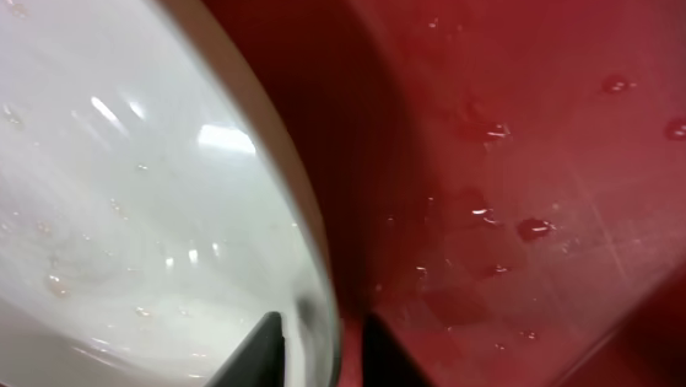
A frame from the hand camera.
1. Which is farther out, the point at (79, 342) or the point at (259, 175)?
(A) the point at (259, 175)
(B) the point at (79, 342)
B
2. how much behind the point at (459, 36) is the point at (76, 322)
(A) 0.160 meters
(B) 0.074 meters
B
3. Where along the depth axis is the point at (597, 208), counting from the camera?
(A) 0.035 meters
(B) 0.130 meters
(C) 0.067 meters
(D) 0.018 meters
C
4. How much distance separates the camera from the point at (309, 203)?
(A) 0.023 meters
(B) 0.078 meters
(C) 0.042 meters
(D) 0.143 meters
B
5. Taking 0.2 meters as the threshold, is the point at (303, 293) beyond it from the camera?
(A) Yes
(B) No
B
